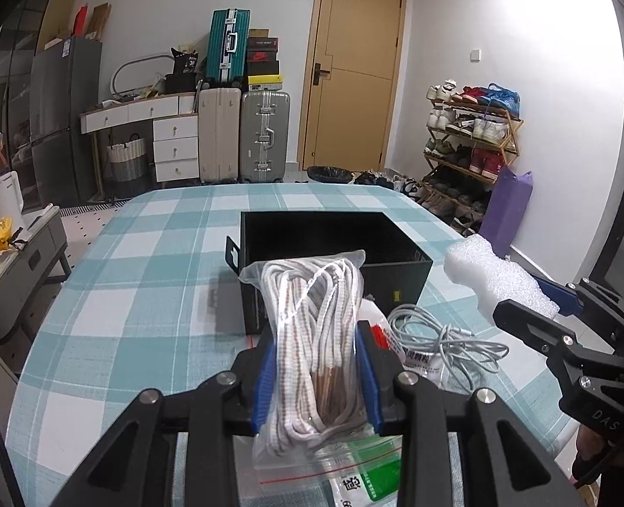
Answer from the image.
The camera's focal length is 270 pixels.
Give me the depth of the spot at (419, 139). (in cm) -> 208.6 centimetres
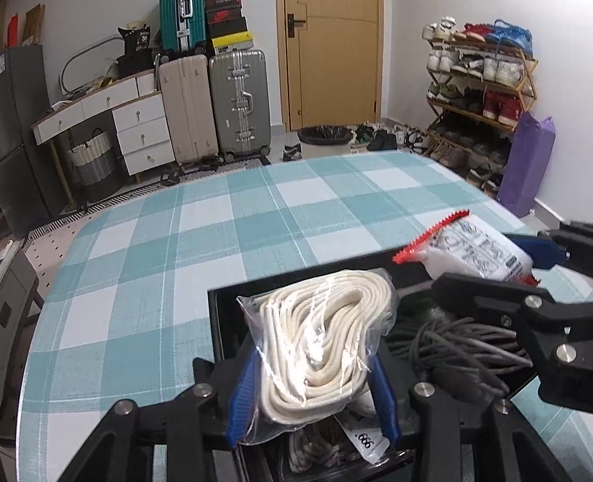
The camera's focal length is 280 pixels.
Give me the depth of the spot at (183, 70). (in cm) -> 131.0 centimetres
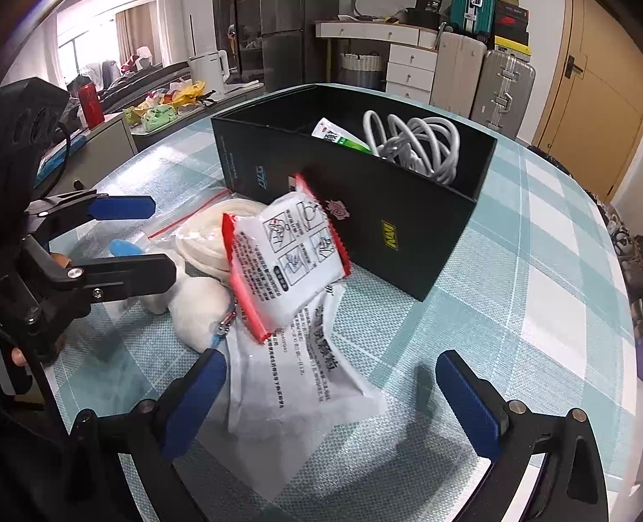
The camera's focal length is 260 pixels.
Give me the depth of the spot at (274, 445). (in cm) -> 9.2 centimetres
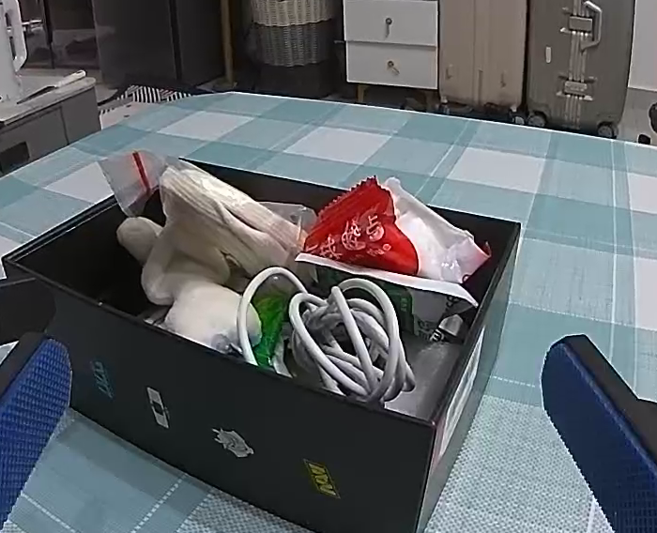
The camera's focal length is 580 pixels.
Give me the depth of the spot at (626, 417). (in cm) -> 8.3 centimetres
